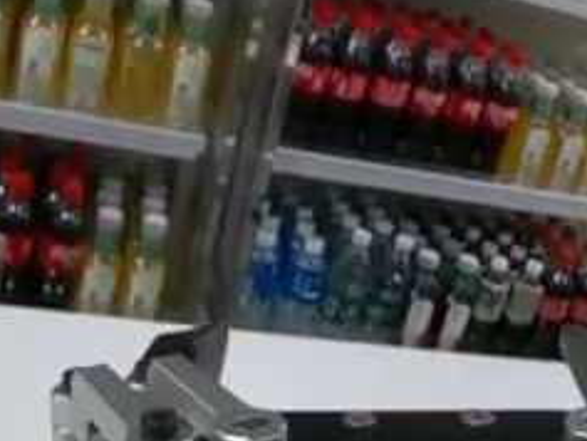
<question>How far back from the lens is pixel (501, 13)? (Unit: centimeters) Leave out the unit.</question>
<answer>162.5</answer>
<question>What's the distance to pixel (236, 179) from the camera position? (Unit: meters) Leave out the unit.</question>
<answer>1.206</answer>
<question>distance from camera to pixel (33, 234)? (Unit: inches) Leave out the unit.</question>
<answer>49.8</answer>
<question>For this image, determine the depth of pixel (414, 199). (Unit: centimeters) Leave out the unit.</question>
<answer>165.0</answer>
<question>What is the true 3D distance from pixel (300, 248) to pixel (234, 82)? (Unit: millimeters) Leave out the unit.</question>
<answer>336</answer>
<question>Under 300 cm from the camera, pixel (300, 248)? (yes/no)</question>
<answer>yes</answer>
